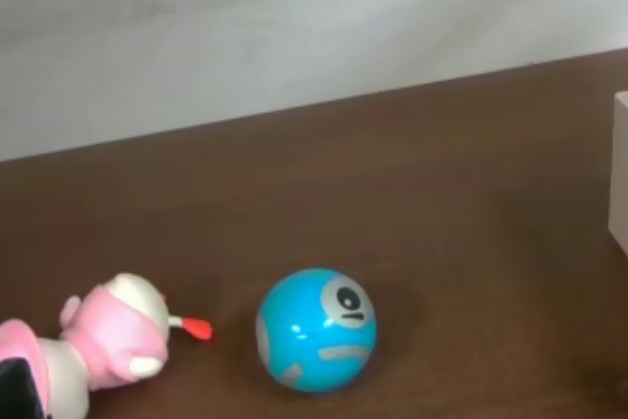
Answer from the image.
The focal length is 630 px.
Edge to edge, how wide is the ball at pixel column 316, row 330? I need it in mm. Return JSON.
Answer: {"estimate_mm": 57}
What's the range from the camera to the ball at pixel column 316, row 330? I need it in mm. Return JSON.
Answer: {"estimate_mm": 286}
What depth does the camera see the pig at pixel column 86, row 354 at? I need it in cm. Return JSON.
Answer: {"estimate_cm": 32.0}
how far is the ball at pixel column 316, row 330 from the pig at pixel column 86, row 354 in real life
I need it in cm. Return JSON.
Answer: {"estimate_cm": 12.6}
